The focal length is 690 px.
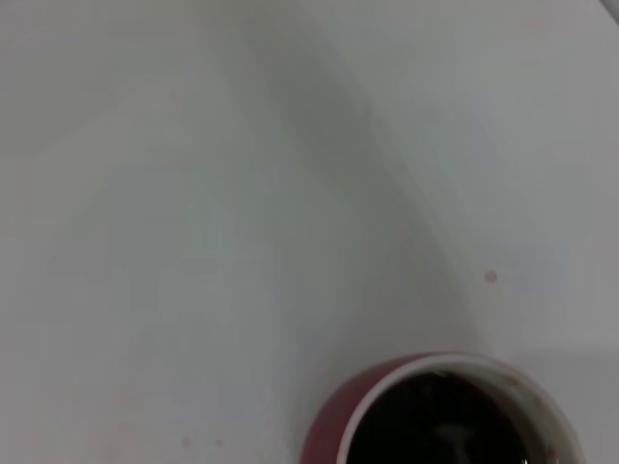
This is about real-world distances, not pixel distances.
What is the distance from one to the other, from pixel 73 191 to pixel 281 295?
104 millimetres

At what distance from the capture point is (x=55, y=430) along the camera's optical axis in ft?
0.929

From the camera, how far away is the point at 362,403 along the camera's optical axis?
0.724ft

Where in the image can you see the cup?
(330,449)

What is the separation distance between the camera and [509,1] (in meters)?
0.380

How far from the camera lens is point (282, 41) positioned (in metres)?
0.356

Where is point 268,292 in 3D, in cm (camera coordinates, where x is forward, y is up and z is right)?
(31.1, -2.7, -1.8)

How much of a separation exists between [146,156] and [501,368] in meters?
0.190

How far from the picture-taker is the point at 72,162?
0.322 meters

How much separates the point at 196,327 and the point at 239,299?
0.022 m

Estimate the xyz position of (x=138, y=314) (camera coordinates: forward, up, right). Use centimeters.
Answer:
(30.2, -3.5, -7.3)

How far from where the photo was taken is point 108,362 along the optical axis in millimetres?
294

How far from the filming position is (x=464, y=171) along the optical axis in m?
0.342

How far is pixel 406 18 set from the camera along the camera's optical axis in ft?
1.210

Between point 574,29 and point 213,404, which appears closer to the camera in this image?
point 213,404

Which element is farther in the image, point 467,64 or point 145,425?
point 467,64

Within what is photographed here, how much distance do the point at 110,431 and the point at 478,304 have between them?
168 mm
